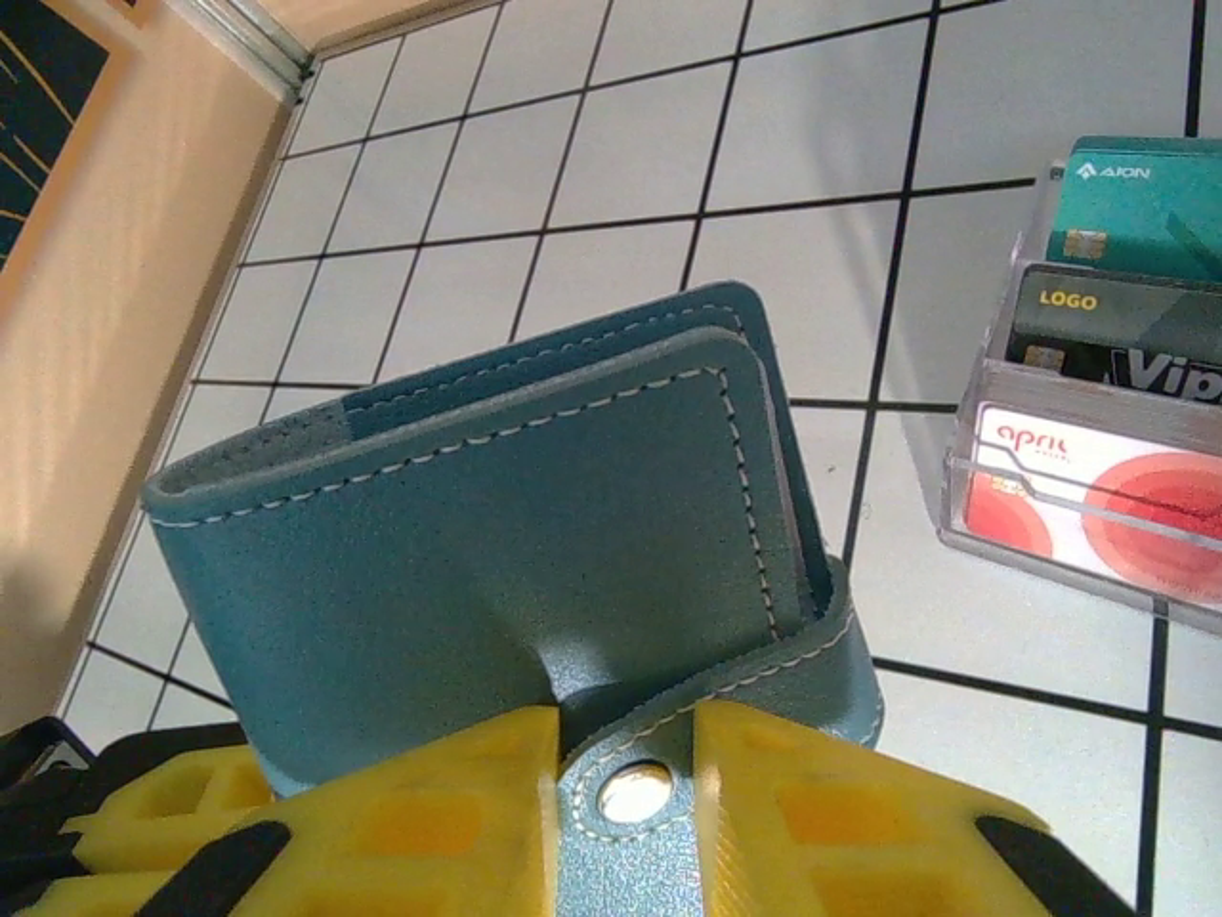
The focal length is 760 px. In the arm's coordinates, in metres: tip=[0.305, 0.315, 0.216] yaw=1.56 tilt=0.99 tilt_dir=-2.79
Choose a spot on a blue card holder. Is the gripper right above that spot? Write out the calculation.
Blue card holder: pixel (497, 516)
Going straight down, the gripper lands at: (627, 744)
Gap right in the image ≈ 0.004 m
Gap up in the image ≈ 0.018 m
Image right, in the arm's axes = (cos(yaw), sin(yaw)) = (cos(1.56), sin(1.56)) = (0.011, 1.000)
Image up, in the arm's axes = (-sin(yaw), cos(yaw)) = (-1.000, 0.011)
Move = gap right × image right + gap up × image up = 0.004 × (0.011, 1.000) + 0.018 × (-1.000, 0.011) = (-0.018, 0.004) m
New position = tip + move = (0.305, 0.315) + (-0.018, 0.004) = (0.287, 0.319) m
Length of the move = √((-0.018)² + 0.004²) = 0.018 m
Lined up (within 0.02 m)? 0.018 < 0.02, so yes
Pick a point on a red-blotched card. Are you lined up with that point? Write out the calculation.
Red-blotched card: pixel (1098, 493)
Going straight down, the gripper lands at: (627, 744)
Gap right in the image ≈ 0.073 m
Gap up in the image ≈ 0.077 m
Image right, in the arm's axes = (cos(yaw), sin(yaw)) = (cos(1.56), sin(1.56)) = (0.011, 1.000)
Image up, in the arm's axes = (-sin(yaw), cos(yaw)) = (-1.000, 0.011)
Move = gap right × image right + gap up × image up = 0.073 × (0.011, 1.000) + 0.077 × (-1.000, 0.011) = (-0.076, 0.074) m
New position = tip + move = (0.305, 0.315) + (-0.076, 0.074) = (0.229, 0.389) m
Length of the move = √((-0.076)² + 0.074²) = 0.106 m
Lined up (within 0.02 m)? 0.106 ≥ 0.02, so no
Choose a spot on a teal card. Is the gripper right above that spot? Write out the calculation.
Teal card: pixel (1146, 201)
Going straight down, the gripper lands at: (627, 744)
Gap right in the image ≈ 0.104 m
Gap up in the image ≈ 0.152 m
Image right, in the arm's axes = (cos(yaw), sin(yaw)) = (cos(1.56), sin(1.56)) = (0.011, 1.000)
Image up, in the arm's axes = (-sin(yaw), cos(yaw)) = (-1.000, 0.011)
Move = gap right × image right + gap up × image up = 0.104 × (0.011, 1.000) + 0.152 × (-1.000, 0.011) = (-0.151, 0.106) m
New position = tip + move = (0.305, 0.315) + (-0.151, 0.106) = (0.154, 0.421) m
Length of the move = √((-0.151)² + 0.106²) = 0.184 m
Lined up (within 0.02 m)? 0.184 ≥ 0.02, so no
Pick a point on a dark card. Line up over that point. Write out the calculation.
Dark card: pixel (1127, 335)
Going straight down, the gripper lands at: (627, 744)
Gap right in the image ≈ 0.091 m
Gap up in the image ≈ 0.119 m
Image right, in the arm's axes = (cos(yaw), sin(yaw)) = (cos(1.56), sin(1.56)) = (0.011, 1.000)
Image up, in the arm's axes = (-sin(yaw), cos(yaw)) = (-1.000, 0.011)
Move = gap right × image right + gap up × image up = 0.091 × (0.011, 1.000) + 0.119 × (-1.000, 0.011) = (-0.118, 0.092) m
New position = tip + move = (0.305, 0.315) + (-0.118, 0.092) = (0.187, 0.407) m
Length of the move = √((-0.118)² + 0.092²) = 0.150 m
Already lined up (within 0.02 m)? 0.150 ≥ 0.02, so no
